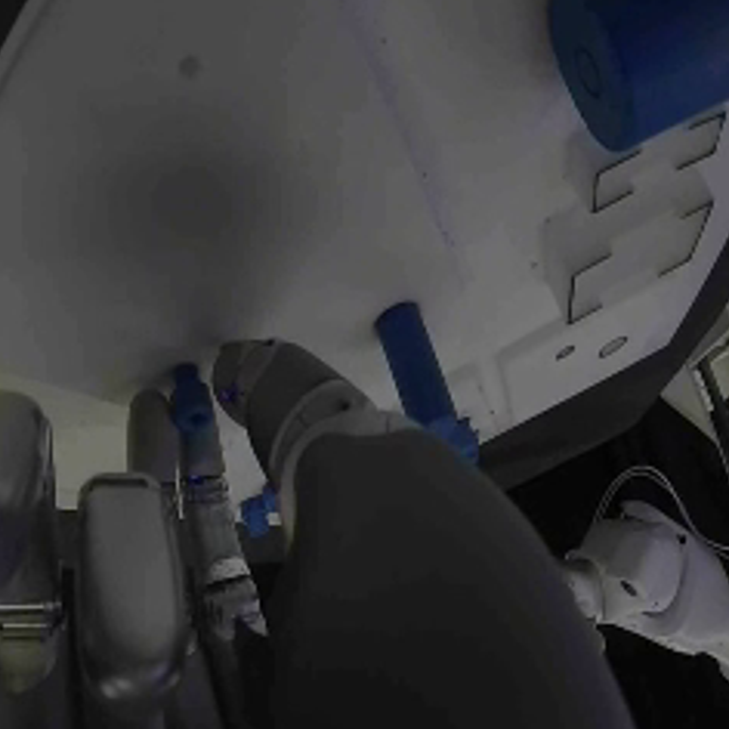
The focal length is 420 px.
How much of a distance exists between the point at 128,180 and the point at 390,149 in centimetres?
5.5

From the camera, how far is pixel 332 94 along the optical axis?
3.05 inches

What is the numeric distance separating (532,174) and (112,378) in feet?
0.457

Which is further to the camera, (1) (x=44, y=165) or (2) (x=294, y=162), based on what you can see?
(2) (x=294, y=162)

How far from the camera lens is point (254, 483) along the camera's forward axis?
25.5 centimetres

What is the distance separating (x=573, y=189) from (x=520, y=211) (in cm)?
2.1

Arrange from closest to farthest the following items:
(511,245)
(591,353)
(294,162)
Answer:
(294,162), (511,245), (591,353)

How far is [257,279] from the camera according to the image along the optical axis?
107 millimetres

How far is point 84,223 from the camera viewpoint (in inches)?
2.82

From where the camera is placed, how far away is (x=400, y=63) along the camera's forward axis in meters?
0.089

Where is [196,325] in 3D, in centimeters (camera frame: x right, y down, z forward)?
(-4.6, -1.0, 11.0)

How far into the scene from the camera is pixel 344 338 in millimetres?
143

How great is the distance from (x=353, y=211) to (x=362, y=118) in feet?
0.071

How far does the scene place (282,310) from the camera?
0.393 feet

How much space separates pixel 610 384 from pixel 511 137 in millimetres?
340

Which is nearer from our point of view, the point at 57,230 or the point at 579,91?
the point at 57,230

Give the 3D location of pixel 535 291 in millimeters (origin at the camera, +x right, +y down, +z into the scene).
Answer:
(80, -30, 192)

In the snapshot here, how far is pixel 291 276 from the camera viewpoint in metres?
0.111

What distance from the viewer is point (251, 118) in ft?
0.244

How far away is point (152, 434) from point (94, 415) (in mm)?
45

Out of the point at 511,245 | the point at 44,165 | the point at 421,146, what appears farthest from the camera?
the point at 511,245

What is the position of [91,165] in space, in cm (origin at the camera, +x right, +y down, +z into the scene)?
(-4.7, -3.2, 6.4)

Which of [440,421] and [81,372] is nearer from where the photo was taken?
[81,372]
